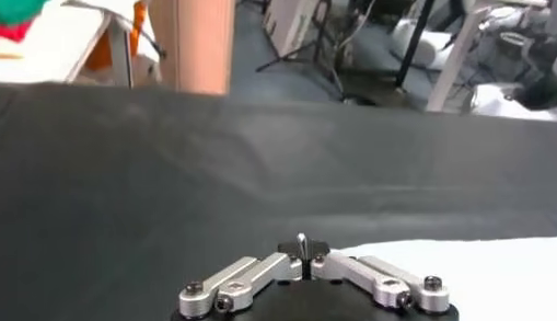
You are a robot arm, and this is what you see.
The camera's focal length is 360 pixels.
**Is the surface at column 128, row 207 or the surface at column 464, row 122 the nearer one? Answer in JSON.**
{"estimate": "surface at column 128, row 207"}

**Of the surface at column 127, row 121 and the surface at column 111, row 165, which one is farther from the camera? Answer in JSON.**
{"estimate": "surface at column 127, row 121"}

**20 cm — is the surface at column 421, row 184 closer than that to the camera? Answer in JSON.**
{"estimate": false}

**Could you estimate how far the surface at column 244, row 224 is from the camera, in centimeters? Answer in JSON.**
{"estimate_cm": 29.0}

